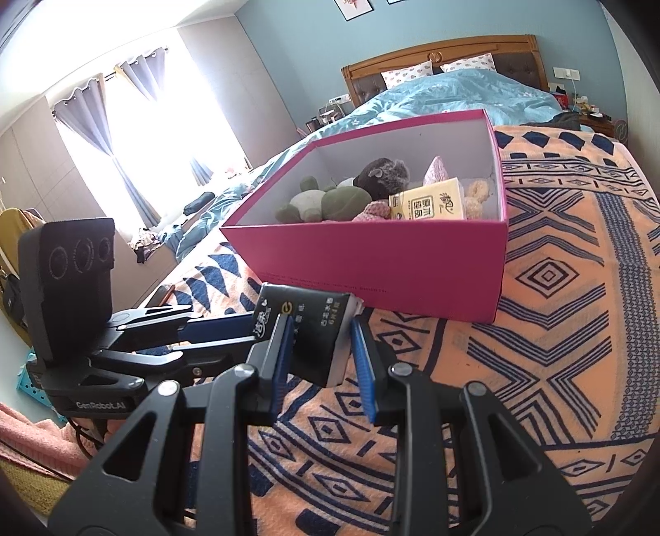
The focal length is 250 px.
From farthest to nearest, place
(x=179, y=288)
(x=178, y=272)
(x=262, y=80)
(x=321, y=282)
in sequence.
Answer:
1. (x=262, y=80)
2. (x=178, y=272)
3. (x=179, y=288)
4. (x=321, y=282)

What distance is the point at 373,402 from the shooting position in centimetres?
7.0

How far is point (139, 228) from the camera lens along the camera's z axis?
1949mm

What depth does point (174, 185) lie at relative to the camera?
217.3 cm

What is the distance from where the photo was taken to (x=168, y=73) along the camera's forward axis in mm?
1748

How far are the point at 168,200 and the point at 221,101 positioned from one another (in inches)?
44.89

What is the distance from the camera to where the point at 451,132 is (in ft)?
0.918

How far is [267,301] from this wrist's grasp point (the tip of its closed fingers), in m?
0.038

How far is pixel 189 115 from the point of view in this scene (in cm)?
203.9

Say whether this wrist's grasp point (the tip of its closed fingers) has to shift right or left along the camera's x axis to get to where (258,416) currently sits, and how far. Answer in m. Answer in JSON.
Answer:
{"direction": "left", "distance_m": 0.020}

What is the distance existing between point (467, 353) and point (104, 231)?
291 mm

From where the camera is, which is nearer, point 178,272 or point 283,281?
point 283,281

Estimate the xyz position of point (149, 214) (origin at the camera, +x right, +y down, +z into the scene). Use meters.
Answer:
(-1.616, -0.425, 1.986)

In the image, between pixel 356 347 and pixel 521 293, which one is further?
pixel 521 293

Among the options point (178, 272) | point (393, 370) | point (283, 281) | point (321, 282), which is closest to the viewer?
point (393, 370)

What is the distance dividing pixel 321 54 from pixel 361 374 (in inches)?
109.07

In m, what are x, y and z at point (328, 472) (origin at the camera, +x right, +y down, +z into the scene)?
(0.006, 0.159, 0.140)

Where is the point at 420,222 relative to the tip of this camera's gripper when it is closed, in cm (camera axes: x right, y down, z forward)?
(5.8, -5.9, 1.2)

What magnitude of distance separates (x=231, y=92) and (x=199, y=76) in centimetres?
40.5

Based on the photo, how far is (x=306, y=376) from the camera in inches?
4.67

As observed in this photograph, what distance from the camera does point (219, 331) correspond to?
0.154 meters

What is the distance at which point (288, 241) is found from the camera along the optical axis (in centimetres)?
22.8

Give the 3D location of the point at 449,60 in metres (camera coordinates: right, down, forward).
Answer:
(0.986, -1.509, 1.289)

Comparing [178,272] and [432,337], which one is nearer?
[432,337]

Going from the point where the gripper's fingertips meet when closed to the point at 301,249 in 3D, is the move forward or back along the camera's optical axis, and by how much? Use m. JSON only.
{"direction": "forward", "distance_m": 0.098}

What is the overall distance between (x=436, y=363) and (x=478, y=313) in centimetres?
5.2

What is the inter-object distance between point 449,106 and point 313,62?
174.8cm
